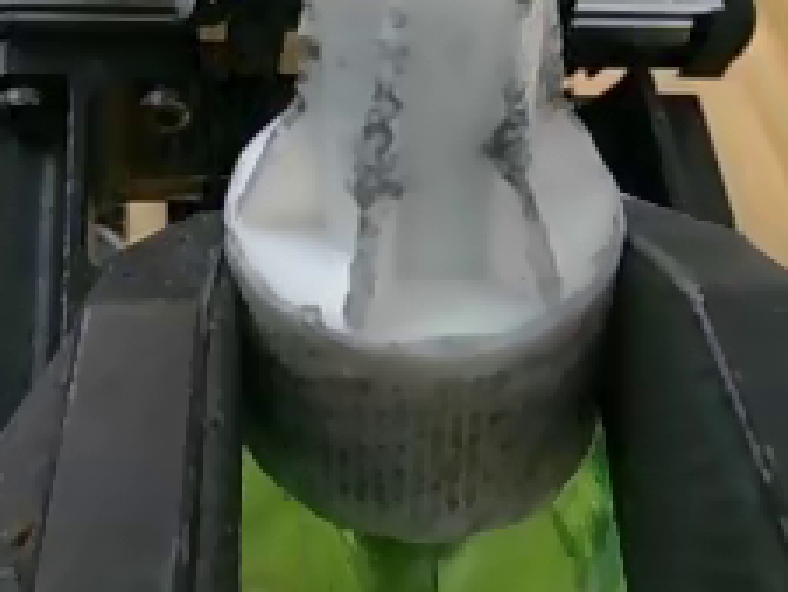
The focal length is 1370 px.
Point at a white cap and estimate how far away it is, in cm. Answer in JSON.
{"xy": [425, 222], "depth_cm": 8.1}
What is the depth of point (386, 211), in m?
0.081
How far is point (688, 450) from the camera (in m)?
0.075
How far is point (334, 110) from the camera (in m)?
0.082
